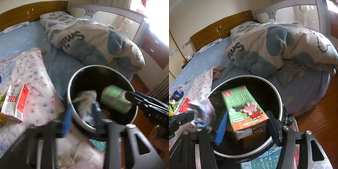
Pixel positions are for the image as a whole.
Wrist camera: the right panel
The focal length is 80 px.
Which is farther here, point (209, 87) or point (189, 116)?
point (209, 87)

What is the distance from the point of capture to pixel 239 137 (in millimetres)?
89

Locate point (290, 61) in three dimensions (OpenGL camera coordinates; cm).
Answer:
(15.4, 9.9, -31.6)

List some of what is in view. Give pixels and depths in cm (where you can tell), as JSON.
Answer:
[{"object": "printed box", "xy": [266, 163]}, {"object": "wrapper", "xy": [202, 114], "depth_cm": 12.6}]

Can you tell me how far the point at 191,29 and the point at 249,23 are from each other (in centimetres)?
160.2

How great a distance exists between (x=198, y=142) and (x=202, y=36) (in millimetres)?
2428

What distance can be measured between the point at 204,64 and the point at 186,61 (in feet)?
6.793

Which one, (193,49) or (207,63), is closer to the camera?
(207,63)

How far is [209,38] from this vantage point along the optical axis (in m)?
1.717

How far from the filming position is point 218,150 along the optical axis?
0.104 metres

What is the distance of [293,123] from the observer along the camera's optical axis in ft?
1.400

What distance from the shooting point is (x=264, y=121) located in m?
0.094

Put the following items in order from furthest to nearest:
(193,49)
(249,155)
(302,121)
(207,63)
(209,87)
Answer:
(193,49)
(207,63)
(302,121)
(209,87)
(249,155)

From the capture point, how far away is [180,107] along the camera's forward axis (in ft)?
0.657

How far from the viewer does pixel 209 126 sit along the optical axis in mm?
69

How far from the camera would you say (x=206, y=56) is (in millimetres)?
1023

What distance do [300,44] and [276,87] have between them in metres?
0.206

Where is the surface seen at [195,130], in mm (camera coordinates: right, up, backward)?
(-152, -119, -156)
